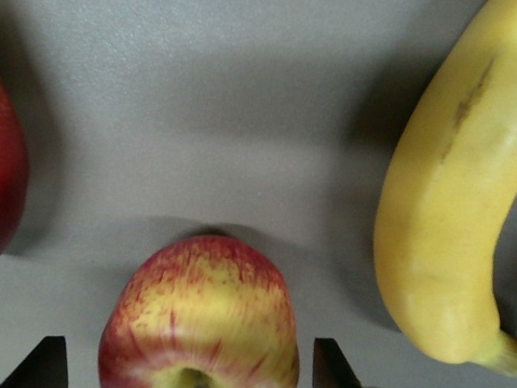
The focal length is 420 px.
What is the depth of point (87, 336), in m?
0.205
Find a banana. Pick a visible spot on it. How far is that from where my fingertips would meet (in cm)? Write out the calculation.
Where the fingertips would meet: pixel (189, 360), depth ≈ 16.4 cm
Banana: pixel (462, 175), depth ≈ 12.8 cm
Forward = object depth - fingertip depth = 12.8 - 16.4 = -3.6 cm
Right of the fingertips ≈ 8.7 cm
Down from the fingertips ≈ -7.1 cm
Total distance = √(forward² + right² + down²) = √((-3.6)² + 8.7² + (-7.1)²) = 11.8 cm
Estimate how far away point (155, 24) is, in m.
0.158
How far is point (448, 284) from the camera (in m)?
0.142
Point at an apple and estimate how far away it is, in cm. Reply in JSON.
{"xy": [199, 345], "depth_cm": 12.5}
